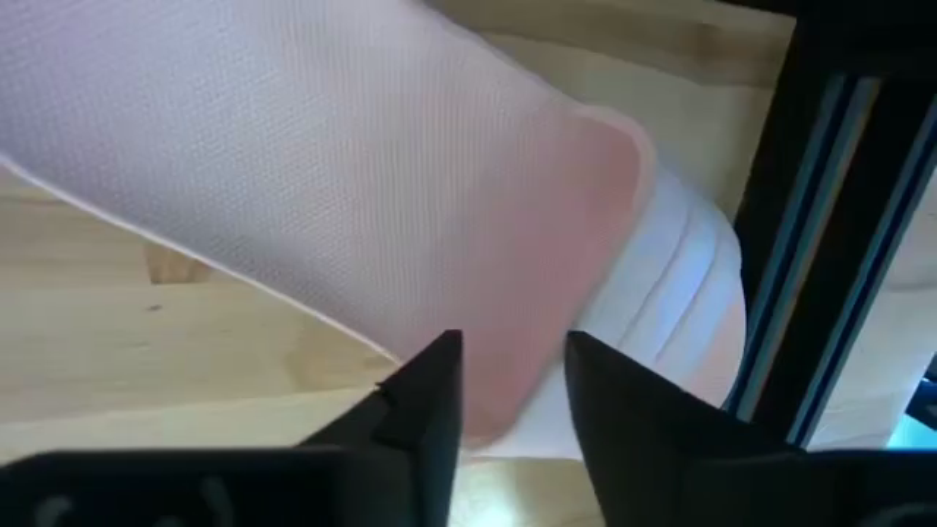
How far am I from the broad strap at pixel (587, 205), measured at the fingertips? 0.076 m
